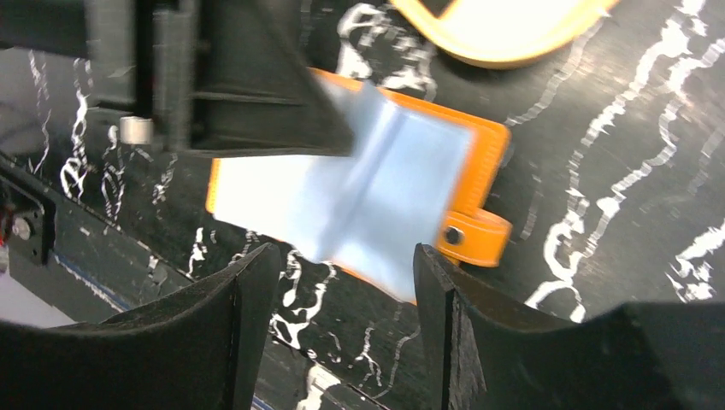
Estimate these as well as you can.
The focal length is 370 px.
Compute the lateral displacement of the card holder at (353, 207) from the center of the fingertips. (in cm)
Answer: Right: 0.3 centimetres.
If the gripper moves 8 centimetres in the direction it points, is it still short of the card holder at (353, 207), or not?
1: Yes
2: No
Answer: 2: No
